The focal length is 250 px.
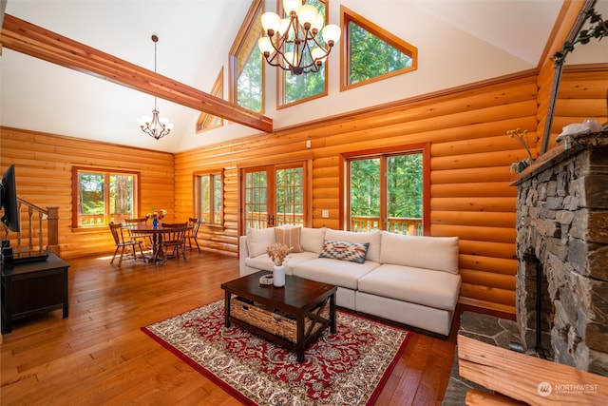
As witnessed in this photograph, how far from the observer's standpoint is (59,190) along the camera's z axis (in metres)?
5.76

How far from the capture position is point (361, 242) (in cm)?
366

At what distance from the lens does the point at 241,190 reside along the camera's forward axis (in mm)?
6047

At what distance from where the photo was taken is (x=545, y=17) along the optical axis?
7.57 feet

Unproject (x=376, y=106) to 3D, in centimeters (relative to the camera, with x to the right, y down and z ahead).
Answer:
(113, -149, 394)

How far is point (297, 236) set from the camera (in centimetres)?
421

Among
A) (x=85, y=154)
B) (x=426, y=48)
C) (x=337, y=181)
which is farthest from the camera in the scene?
(x=85, y=154)

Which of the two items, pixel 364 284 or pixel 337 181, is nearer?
pixel 364 284

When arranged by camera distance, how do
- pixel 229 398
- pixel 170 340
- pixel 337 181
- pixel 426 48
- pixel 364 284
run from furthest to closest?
pixel 337 181, pixel 426 48, pixel 364 284, pixel 170 340, pixel 229 398

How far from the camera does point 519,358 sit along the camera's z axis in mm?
608

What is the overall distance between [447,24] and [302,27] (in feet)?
6.74

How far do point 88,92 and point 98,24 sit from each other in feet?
5.04

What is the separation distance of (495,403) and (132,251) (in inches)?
281

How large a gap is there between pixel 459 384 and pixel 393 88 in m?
3.60

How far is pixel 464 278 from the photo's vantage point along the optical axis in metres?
3.30

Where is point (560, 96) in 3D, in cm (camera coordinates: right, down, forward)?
(163, -68, 162)

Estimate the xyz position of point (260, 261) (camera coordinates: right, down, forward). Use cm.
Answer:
(-64, 87, 377)

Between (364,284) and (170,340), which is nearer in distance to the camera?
(170,340)

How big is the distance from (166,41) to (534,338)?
23.6ft

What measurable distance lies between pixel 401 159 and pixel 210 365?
11.5 ft

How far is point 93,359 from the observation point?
214cm

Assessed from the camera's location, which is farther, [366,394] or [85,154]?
[85,154]

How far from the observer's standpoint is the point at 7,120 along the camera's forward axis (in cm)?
505
